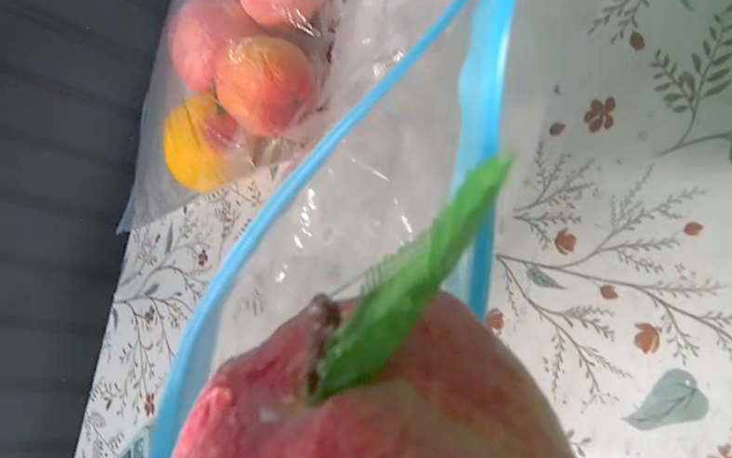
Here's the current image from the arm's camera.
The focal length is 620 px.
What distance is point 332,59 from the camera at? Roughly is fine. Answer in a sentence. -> The range from the camera to point 332,59 is 47 centimetres.
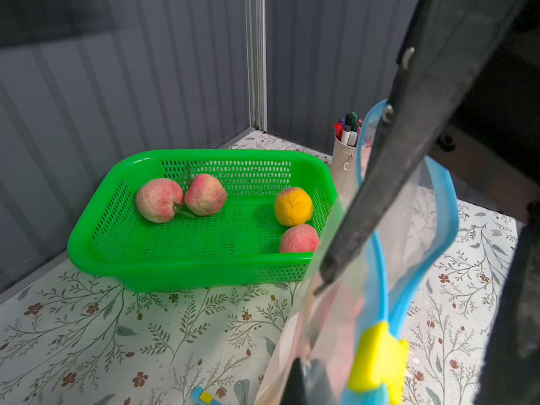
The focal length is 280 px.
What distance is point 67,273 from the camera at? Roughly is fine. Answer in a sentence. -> The range from the camera to point 67,273 is 48 centimetres.
